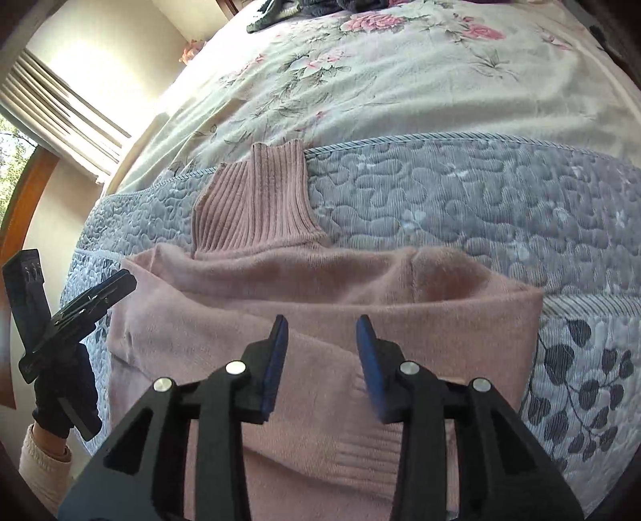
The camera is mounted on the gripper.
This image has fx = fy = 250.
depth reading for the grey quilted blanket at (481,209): 0.166 m
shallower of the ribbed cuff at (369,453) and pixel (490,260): The ribbed cuff at (369,453)
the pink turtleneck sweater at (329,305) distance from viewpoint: 0.188 m
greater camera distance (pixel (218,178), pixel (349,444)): Pixel (218,178)
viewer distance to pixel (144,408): 0.051 m
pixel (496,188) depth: 0.163 m
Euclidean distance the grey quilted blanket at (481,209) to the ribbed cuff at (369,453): 0.201 m
